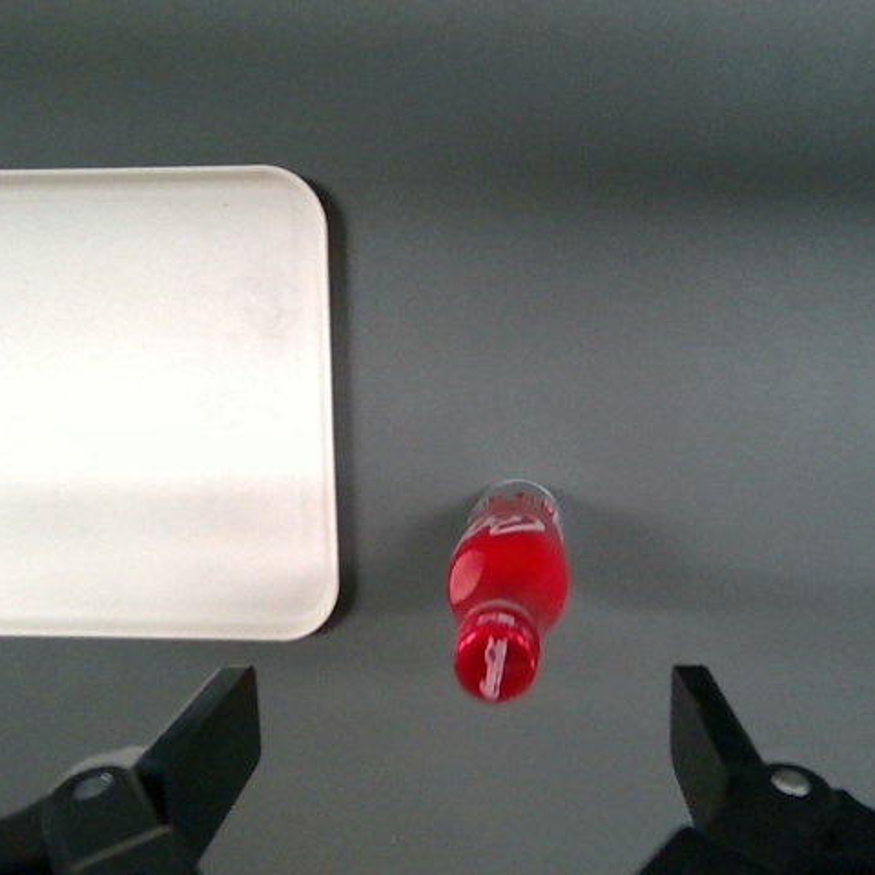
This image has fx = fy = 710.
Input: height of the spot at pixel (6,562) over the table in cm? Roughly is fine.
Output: roughly 0 centimetres
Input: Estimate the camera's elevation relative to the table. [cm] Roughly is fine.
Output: roughly 39 centimetres
